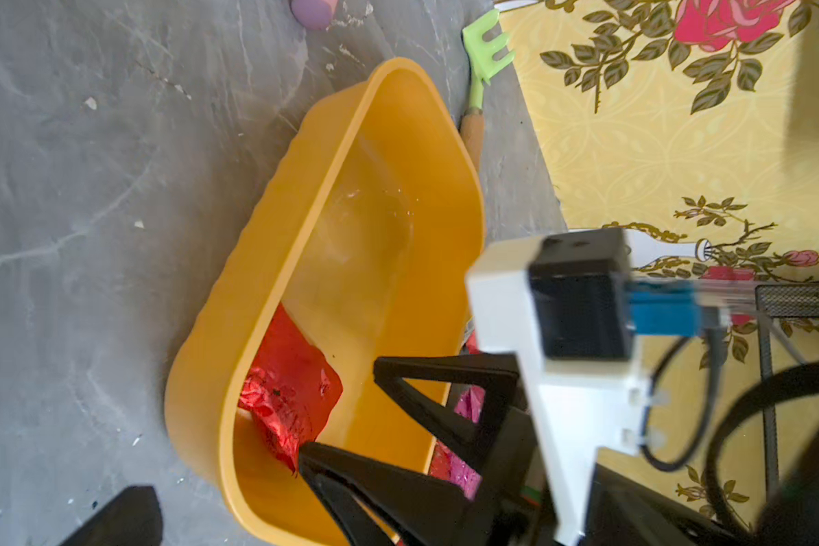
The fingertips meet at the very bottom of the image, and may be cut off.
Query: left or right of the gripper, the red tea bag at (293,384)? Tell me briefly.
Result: Left, no doubt.
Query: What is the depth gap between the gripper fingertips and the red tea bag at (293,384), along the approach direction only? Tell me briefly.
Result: Something like 12cm.
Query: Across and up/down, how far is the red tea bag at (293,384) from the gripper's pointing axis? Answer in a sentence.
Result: You'd move 4cm to the left and 8cm down.
